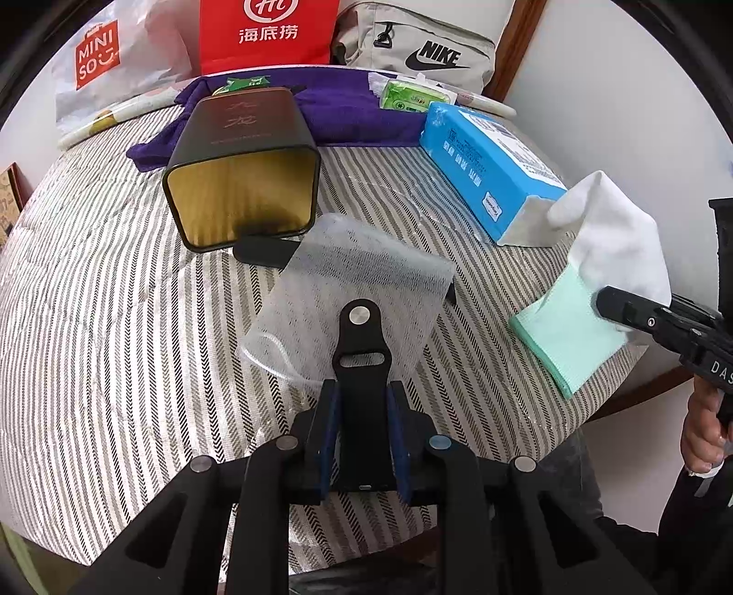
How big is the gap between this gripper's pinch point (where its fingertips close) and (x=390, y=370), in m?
0.018

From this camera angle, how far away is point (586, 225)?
0.126 meters

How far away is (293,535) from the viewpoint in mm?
92

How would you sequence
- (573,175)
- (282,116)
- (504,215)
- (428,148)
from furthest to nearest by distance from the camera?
(573,175) → (428,148) → (504,215) → (282,116)

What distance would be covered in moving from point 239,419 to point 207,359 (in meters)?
0.034

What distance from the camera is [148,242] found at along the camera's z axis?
143 millimetres

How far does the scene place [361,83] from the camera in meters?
0.315

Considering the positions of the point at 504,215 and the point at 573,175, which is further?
the point at 573,175

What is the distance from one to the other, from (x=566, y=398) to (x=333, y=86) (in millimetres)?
460

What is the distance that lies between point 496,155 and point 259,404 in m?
0.225

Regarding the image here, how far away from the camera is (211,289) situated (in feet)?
0.454

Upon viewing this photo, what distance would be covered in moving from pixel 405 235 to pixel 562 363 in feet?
0.447

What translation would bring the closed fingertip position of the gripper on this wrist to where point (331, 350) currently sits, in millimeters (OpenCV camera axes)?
(-15, -19, 6)

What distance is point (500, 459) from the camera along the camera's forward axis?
0.125 meters

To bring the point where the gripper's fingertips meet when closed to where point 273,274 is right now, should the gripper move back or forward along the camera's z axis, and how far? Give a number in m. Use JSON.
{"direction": "forward", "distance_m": 0.019}

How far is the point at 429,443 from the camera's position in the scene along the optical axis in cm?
7.8

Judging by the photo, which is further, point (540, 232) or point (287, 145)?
point (540, 232)

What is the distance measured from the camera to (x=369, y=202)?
195mm

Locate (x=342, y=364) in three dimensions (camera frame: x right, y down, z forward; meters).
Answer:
(-0.009, 0.022, 0.131)

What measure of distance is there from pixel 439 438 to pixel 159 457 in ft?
0.399

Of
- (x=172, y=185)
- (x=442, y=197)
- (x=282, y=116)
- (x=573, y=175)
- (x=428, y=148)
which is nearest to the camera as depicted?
(x=172, y=185)

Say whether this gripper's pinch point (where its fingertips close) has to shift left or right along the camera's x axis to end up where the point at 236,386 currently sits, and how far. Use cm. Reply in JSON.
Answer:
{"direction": "left", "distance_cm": 5.8}

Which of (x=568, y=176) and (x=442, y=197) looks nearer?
(x=442, y=197)

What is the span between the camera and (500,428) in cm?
13.3

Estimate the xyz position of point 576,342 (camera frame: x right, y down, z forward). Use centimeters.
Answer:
(13.6, 1.6, 14.0)

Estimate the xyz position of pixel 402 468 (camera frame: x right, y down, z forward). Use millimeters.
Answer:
(12, 45, 75)

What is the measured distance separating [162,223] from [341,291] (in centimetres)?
14.0
